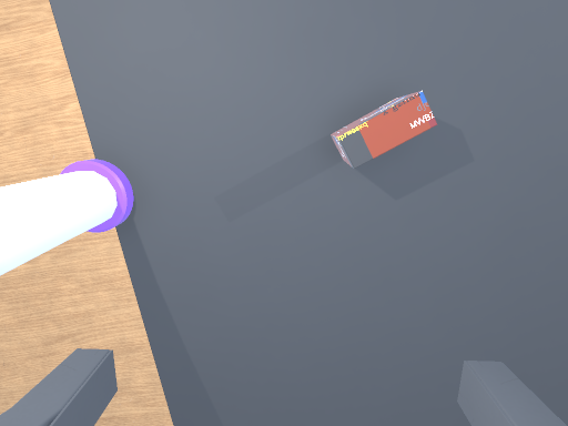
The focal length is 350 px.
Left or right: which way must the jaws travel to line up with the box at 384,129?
Right
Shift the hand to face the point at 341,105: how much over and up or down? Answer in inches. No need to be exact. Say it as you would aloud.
Right two inches, up three inches
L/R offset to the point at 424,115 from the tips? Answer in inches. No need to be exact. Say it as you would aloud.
Right five inches
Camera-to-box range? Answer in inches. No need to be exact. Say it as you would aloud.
Twelve inches
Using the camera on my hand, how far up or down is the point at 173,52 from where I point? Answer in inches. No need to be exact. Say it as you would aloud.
Up six inches
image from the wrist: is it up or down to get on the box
Up
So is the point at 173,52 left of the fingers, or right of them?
Left
